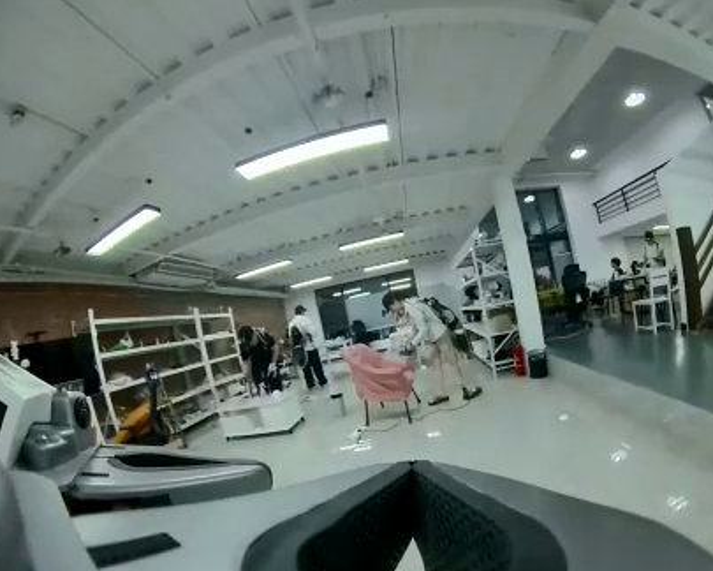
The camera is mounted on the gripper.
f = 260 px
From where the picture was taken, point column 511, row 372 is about 10.4 ft away.
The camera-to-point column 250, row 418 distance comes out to 10.2 ft.
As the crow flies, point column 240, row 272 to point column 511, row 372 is 16.8 ft.
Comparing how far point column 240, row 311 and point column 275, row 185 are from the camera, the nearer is point column 275, row 185.
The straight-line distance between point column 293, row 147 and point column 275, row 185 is 4.6 ft.
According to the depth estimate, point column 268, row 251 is 17.8 ft from the camera.
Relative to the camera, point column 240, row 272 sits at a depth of 17.3 ft.
